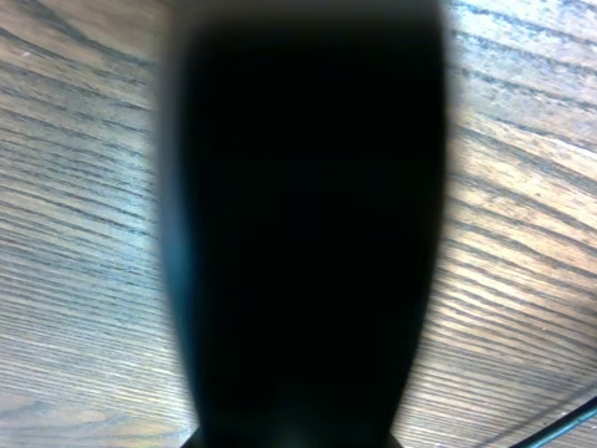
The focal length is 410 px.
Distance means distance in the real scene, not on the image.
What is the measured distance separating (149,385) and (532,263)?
137mm

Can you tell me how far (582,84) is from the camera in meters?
0.08

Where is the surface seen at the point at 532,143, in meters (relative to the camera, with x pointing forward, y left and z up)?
(0.092, -0.052, 0.018)

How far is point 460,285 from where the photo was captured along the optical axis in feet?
0.39

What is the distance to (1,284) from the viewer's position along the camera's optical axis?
117 mm

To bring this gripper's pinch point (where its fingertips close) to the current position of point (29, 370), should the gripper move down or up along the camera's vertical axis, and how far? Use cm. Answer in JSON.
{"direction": "down", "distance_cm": 2.1}

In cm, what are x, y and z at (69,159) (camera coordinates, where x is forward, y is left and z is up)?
(9.2, 5.4, 1.5)

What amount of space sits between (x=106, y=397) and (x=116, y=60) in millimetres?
135

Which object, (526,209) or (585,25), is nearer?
(585,25)

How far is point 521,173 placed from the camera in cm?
9.6

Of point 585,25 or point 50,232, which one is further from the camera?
point 50,232

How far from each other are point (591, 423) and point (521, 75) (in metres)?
0.16

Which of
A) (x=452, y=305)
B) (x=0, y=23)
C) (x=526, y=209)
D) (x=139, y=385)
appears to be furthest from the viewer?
(x=139, y=385)

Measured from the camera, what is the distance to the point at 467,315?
128mm

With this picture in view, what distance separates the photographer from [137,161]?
3.63 inches

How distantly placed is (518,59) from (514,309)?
7.8cm

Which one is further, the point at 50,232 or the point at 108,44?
the point at 50,232

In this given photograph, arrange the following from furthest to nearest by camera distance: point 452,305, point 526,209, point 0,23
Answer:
point 452,305 > point 526,209 > point 0,23

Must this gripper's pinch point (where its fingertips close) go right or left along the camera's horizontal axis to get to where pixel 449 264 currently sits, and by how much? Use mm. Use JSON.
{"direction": "right", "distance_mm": 48}

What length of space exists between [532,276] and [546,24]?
2.73 inches

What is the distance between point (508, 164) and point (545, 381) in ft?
0.33

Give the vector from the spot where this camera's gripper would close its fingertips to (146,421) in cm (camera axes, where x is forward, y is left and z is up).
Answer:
(7.4, 6.0, -5.0)

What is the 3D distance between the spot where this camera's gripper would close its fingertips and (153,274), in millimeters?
46

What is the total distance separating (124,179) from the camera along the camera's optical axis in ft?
0.31

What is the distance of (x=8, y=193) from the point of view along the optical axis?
0.10 meters

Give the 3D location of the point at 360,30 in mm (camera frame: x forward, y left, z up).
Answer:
(75, -11, 36)

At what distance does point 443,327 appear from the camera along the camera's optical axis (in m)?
0.13
